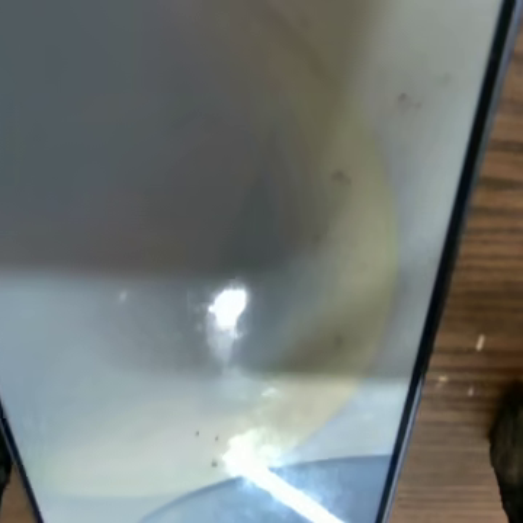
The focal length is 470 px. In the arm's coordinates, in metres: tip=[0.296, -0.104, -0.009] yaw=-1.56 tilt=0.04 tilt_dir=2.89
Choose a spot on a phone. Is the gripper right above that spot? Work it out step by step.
Phone: pixel (195, 160)
Going straight down, the gripper lands at: (231, 429)
Error right in the picture ≈ -0.005 m
Error up in the picture ≈ 0.057 m
Picture right, in the arm's axes = (cos(yaw), sin(yaw)) = (cos(-1.56), sin(-1.56)) = (0.011, -1.000)
Picture up, in the arm's axes = (-sin(yaw), cos(yaw)) = (1.000, 0.011)
Move = error right × picture right + error up × picture up = -0.005 × (0.011, -1.000) + 0.057 × (1.000, 0.011) = (0.057, 0.006) m
Goal = tip + move = (0.296, -0.104) + (0.057, 0.006) = (0.353, -0.098) m
Distance to move = √(0.057² + 0.006²) = 0.057 m
Lined up (within 0.02 m)? 0.057 ≥ 0.02, so no
